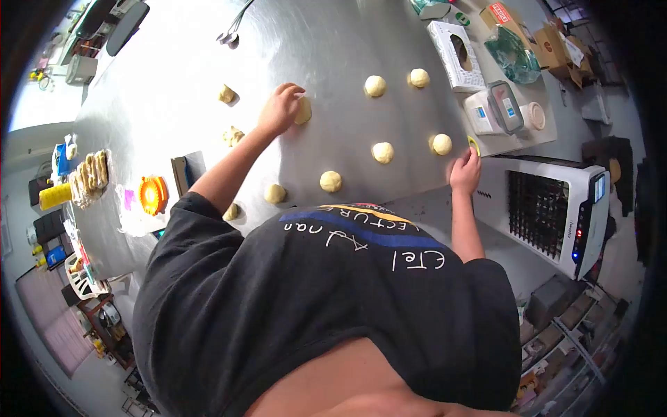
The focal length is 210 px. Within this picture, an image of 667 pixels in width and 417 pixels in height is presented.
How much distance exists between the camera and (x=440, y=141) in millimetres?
412

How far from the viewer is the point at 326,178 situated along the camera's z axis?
45.4 centimetres

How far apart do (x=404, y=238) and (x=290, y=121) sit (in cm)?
30.3

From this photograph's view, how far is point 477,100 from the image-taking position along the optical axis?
37.5cm

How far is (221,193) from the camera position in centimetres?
33.3

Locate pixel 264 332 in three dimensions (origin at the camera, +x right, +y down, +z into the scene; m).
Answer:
(-0.043, 0.083, 0.127)

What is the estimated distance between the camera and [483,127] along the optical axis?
1.360 feet

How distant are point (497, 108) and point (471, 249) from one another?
322mm

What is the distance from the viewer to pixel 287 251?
0.575ft

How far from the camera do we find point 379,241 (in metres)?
0.215

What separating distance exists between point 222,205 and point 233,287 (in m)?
0.241

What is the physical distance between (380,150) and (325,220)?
0.287 metres

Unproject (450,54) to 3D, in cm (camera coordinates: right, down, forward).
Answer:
(32.1, -41.0, 36.8)

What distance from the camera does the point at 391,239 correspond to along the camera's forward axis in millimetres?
220

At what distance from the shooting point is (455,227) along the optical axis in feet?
1.330

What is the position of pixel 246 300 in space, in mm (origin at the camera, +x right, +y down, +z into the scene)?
(-58, 64, 138)

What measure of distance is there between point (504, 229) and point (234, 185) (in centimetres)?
134.1
